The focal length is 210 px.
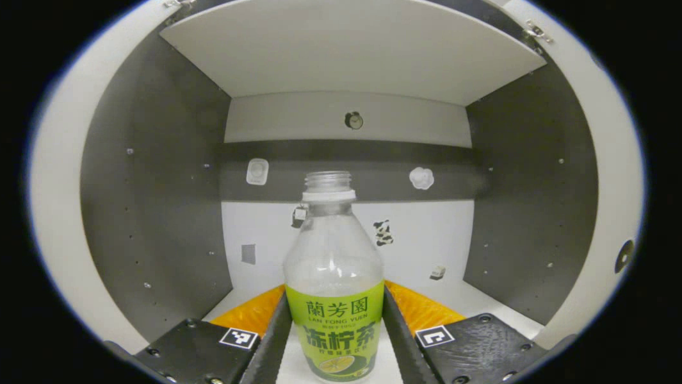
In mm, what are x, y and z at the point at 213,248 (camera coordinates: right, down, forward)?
(-206, 104, 274)

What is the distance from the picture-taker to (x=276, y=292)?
0.12 meters

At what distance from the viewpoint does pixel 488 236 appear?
0.957 ft

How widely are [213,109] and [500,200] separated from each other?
49.7 cm

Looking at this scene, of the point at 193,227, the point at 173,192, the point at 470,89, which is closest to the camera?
the point at 173,192

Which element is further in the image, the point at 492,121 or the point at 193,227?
the point at 492,121

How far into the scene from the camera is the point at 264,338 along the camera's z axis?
68mm

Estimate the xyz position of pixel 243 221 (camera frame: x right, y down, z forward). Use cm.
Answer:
(-16.3, 5.6, 31.1)

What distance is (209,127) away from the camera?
0.834ft

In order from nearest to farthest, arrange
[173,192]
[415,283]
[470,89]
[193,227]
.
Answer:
[173,192], [193,227], [470,89], [415,283]

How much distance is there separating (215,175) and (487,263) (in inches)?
19.83

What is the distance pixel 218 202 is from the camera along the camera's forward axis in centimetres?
30.2

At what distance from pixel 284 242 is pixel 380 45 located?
0.36m

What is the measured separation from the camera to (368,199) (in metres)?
0.33

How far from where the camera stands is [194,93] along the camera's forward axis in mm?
193

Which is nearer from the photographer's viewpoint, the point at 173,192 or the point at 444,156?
the point at 173,192

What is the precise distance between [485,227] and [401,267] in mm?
178

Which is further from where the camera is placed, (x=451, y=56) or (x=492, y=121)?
(x=492, y=121)

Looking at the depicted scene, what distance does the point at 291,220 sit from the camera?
31.7 centimetres

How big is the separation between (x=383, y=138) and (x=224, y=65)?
0.948 ft

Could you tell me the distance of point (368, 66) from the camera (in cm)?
24.3

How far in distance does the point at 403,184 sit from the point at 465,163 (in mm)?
148

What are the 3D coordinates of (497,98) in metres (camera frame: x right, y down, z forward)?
(0.271, -0.182, 0.239)
